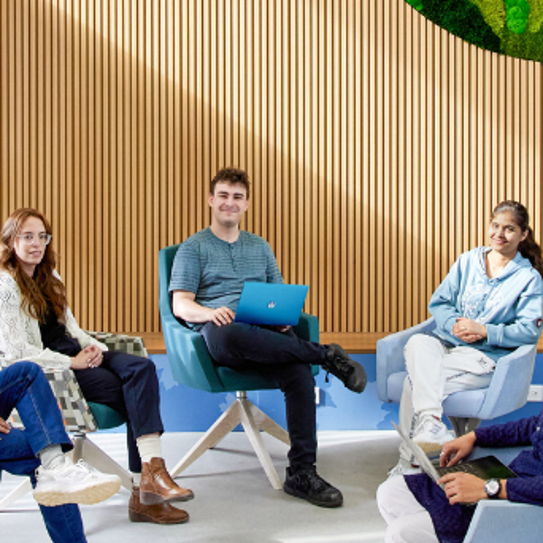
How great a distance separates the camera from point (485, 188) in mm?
6595

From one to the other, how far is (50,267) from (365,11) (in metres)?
3.14

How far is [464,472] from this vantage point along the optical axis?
101 inches

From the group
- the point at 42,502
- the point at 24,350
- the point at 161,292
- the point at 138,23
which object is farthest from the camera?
the point at 138,23

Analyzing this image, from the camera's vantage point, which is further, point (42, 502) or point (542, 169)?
point (542, 169)

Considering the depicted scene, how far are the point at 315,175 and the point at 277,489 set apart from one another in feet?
8.34

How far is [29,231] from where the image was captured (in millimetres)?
4204

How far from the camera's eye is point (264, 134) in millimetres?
6567

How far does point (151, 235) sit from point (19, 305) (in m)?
2.40

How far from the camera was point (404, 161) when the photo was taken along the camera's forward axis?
6.59 metres

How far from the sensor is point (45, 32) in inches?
256

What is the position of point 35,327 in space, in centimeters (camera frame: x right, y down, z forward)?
(-101, 24, 426)

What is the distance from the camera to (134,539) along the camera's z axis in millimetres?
3937

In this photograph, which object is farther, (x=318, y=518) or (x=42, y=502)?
(x=318, y=518)

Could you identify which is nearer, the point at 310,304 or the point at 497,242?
the point at 497,242

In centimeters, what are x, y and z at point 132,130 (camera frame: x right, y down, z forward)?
(-90, -90, 653)

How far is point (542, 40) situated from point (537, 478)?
15.5ft

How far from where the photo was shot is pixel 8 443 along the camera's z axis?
3236mm

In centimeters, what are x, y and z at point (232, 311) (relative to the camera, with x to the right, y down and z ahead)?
(-19, 20, 479)

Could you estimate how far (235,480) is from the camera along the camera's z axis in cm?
485

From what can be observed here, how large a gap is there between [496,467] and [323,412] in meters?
3.20

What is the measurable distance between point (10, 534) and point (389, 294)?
3.33 m

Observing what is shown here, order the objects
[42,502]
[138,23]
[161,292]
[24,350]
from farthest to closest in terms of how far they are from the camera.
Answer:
[138,23], [161,292], [24,350], [42,502]
